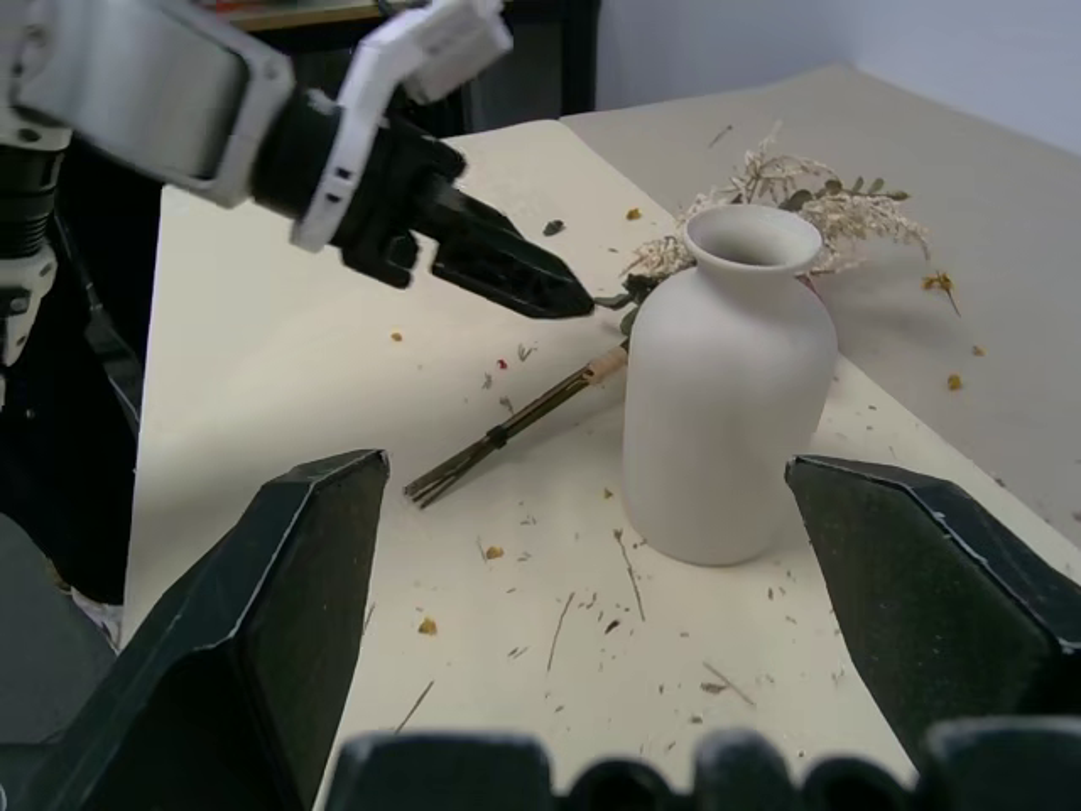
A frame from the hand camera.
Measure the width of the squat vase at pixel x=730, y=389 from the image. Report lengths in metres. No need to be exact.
0.07 metres.
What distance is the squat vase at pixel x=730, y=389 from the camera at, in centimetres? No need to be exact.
23 centimetres.
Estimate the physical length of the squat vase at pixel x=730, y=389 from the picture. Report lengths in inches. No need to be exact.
6 inches.
